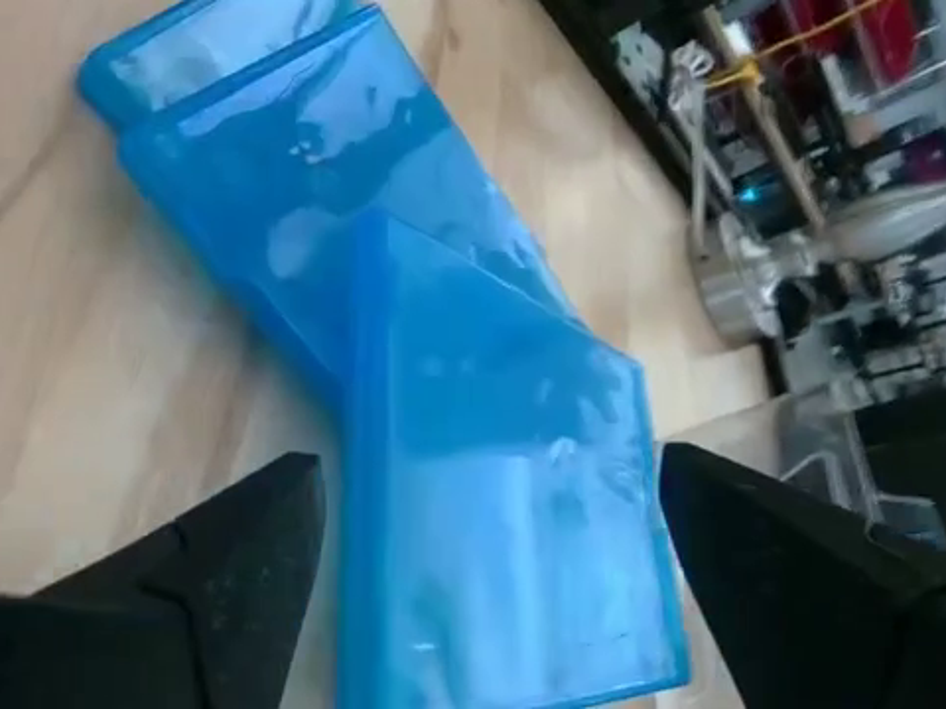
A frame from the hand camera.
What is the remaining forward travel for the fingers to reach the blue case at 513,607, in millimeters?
42 mm along the approach axis.
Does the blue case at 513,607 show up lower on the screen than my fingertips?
Yes.
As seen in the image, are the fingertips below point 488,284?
Yes.
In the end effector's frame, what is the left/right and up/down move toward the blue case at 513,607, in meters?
It's 0.011 m right and 0.068 m down.
